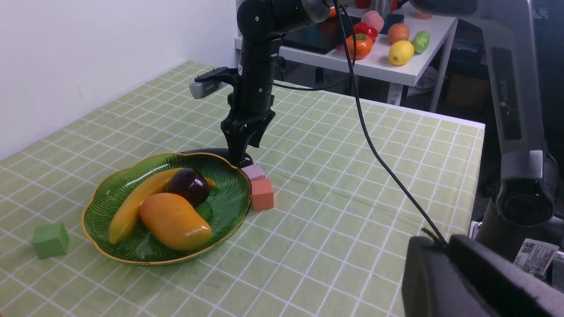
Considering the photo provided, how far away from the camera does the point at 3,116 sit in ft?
2.337

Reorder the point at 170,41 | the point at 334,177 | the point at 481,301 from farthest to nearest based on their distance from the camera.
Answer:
the point at 170,41, the point at 334,177, the point at 481,301

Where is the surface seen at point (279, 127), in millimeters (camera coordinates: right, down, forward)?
(-12, -75, 815)

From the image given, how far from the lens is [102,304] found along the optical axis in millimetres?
480

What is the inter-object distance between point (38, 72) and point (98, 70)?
0.415 feet

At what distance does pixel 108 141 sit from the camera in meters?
0.765

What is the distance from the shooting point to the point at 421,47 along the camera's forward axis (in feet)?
3.605

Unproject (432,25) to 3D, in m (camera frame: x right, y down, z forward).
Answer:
(0.474, -0.445, 1.290)

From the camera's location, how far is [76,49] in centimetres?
79.2

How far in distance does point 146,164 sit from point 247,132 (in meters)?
0.179

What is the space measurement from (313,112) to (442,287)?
79.2 cm

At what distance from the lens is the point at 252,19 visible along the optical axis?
53.4 centimetres

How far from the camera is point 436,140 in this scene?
0.775 m

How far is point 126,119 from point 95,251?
0.365 metres

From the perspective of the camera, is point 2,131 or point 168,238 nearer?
point 168,238

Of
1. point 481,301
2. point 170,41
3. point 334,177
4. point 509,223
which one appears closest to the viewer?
point 481,301

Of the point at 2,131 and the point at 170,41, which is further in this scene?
the point at 170,41

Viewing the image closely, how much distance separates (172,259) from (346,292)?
0.723 ft

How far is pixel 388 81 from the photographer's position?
106.7cm

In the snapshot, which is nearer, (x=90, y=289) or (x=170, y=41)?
(x=90, y=289)

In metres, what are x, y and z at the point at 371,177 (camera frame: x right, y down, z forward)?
(0.148, 0.024, 0.681)

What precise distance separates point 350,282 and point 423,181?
0.837 feet

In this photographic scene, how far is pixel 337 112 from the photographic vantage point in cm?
86.5
